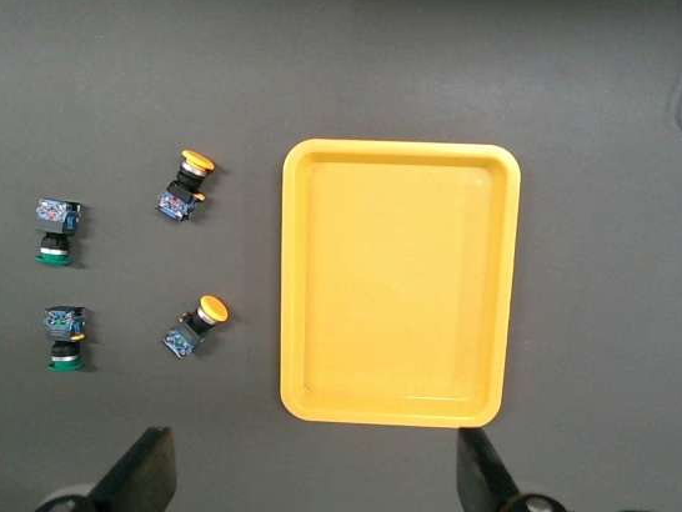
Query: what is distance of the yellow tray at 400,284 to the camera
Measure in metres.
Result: 0.584
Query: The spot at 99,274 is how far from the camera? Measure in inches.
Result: 23.8
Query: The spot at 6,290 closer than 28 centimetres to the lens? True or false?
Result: false
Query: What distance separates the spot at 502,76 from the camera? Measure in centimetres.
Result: 55.4
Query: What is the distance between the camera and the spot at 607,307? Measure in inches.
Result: 22.7
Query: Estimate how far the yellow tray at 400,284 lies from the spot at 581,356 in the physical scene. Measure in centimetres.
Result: 24.0
